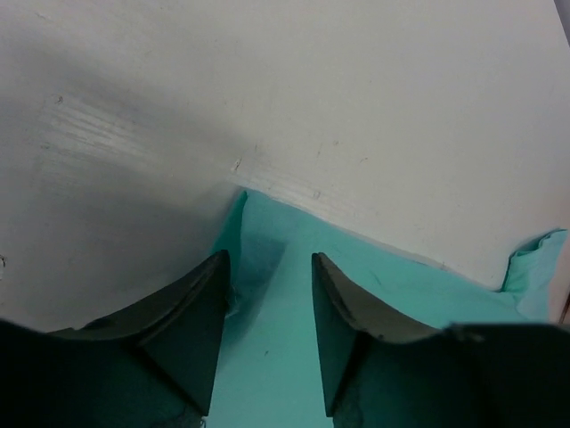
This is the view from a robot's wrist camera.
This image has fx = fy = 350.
Query: am i right that the surface at (205, 295) is further from camera than the surface at (488, 161)
Result: no
Query: Which of the surface at (49, 272) and the surface at (481, 159) is at the front, depth-wise?
Result: The surface at (49, 272) sits closer.
Query: Checking: how far is the surface at (32, 246) from my camera right now?
Result: Approximately 0.116 metres.
